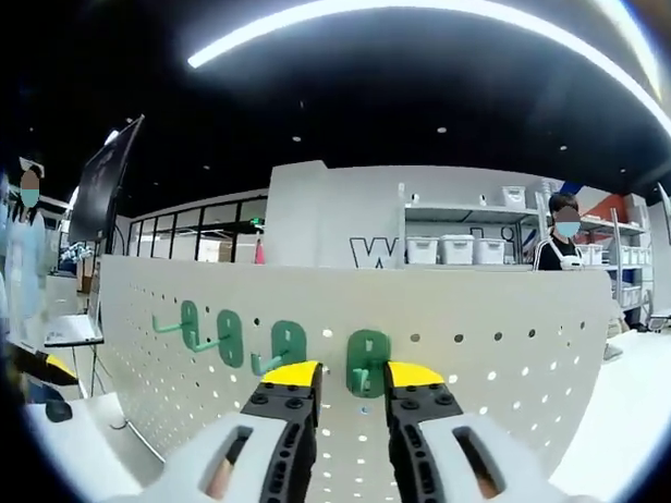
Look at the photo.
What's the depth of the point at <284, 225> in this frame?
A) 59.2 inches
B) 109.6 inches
B
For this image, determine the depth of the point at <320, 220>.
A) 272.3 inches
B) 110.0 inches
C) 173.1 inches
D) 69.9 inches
B
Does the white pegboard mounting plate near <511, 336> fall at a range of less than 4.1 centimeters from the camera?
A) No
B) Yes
A
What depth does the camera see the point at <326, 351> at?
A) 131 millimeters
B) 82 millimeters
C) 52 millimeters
A
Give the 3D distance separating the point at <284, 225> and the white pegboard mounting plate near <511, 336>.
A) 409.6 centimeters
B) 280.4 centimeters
B
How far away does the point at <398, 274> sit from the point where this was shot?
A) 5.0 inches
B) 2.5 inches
A
